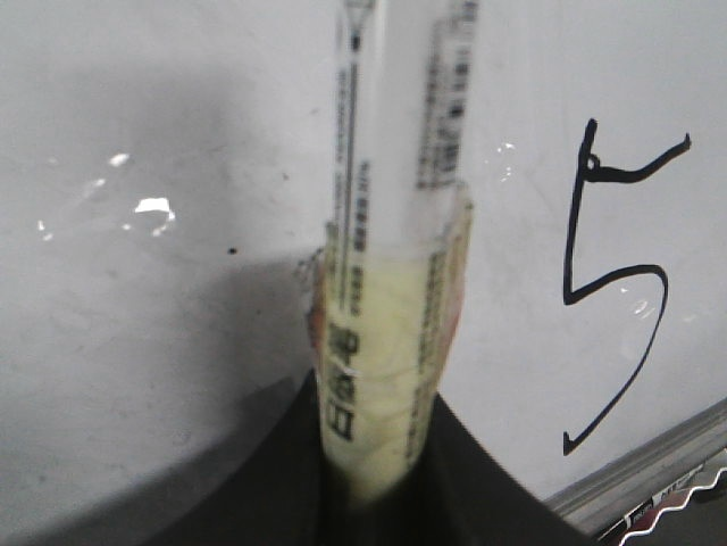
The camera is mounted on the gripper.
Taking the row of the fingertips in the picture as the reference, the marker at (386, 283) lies above it.
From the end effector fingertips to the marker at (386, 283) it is 5.8 cm.
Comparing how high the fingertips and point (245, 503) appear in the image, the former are higher.
